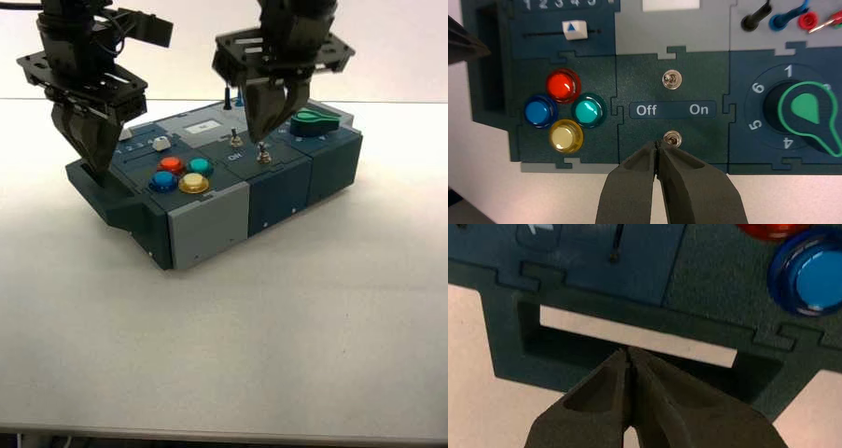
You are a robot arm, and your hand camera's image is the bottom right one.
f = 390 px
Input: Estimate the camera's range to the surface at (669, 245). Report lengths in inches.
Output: 5.3 in
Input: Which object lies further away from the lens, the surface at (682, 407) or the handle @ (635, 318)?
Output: the handle @ (635, 318)
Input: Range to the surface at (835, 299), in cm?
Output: 13.8 cm
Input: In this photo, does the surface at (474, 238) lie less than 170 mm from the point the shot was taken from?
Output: yep
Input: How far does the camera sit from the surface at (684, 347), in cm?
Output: 25.0 cm
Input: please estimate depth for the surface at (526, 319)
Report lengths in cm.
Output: 15.2 cm
